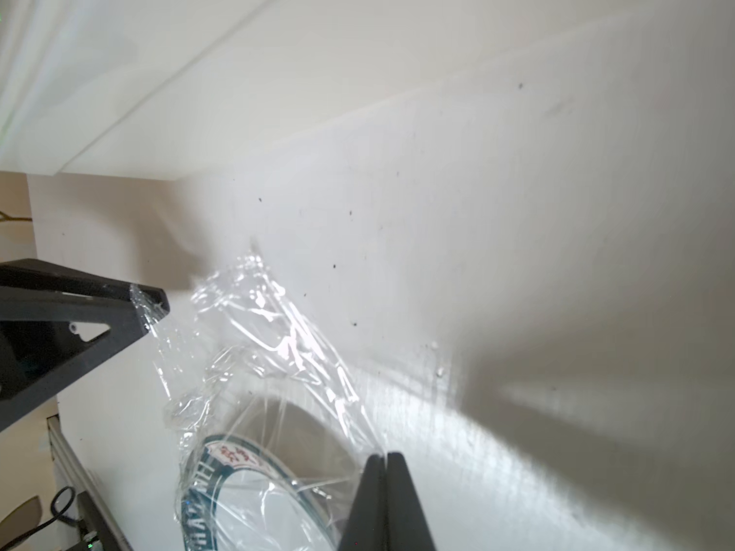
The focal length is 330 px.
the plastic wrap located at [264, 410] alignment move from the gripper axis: 2.2 inches left / 1.4 inches down
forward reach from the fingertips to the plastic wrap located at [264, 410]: 2.2 inches
